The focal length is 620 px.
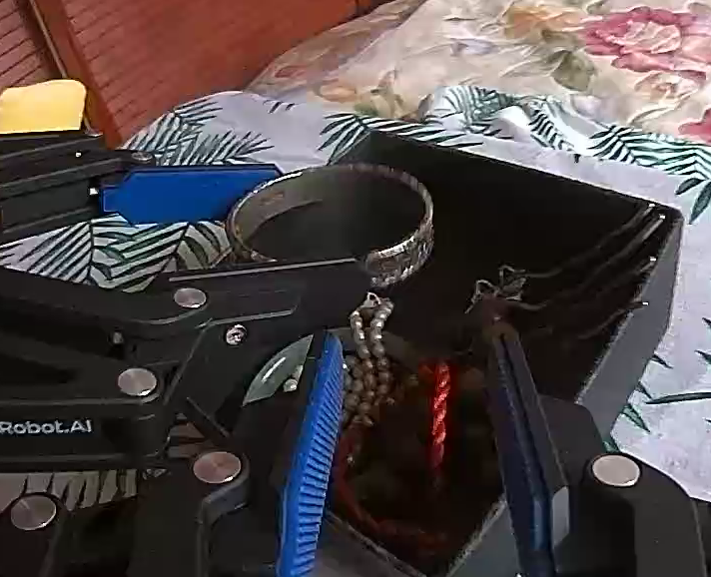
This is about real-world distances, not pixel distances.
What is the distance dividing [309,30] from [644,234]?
46.30 inches

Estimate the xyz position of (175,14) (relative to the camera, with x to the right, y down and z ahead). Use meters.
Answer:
(-0.321, -0.458, 0.952)

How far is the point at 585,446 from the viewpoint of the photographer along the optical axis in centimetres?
8.1

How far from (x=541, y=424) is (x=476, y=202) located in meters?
0.140

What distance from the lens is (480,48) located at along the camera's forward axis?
0.960 m

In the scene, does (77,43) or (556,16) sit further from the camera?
(556,16)

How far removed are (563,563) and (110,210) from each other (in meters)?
0.161

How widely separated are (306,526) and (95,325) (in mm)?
62

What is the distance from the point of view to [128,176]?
177mm

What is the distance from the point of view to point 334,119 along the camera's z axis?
36.9cm

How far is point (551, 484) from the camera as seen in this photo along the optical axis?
0.073 meters

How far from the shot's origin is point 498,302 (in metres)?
0.209

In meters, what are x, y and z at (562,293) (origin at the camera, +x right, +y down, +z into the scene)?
(0.068, 0.003, 0.195)

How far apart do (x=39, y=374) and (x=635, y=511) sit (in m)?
0.098

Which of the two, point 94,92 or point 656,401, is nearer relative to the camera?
point 656,401

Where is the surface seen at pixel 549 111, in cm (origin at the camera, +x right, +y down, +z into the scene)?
(22.7, -20.5, 67.3)

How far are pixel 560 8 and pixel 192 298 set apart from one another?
112.8cm

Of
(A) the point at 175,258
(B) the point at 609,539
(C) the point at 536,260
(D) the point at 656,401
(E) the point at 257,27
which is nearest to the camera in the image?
(B) the point at 609,539

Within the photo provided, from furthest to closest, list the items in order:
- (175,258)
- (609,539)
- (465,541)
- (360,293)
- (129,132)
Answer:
1. (129,132)
2. (175,258)
3. (360,293)
4. (465,541)
5. (609,539)

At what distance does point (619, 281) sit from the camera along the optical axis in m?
0.166

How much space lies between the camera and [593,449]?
81 millimetres

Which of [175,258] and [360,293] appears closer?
[360,293]

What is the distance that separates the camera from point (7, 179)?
0.508ft
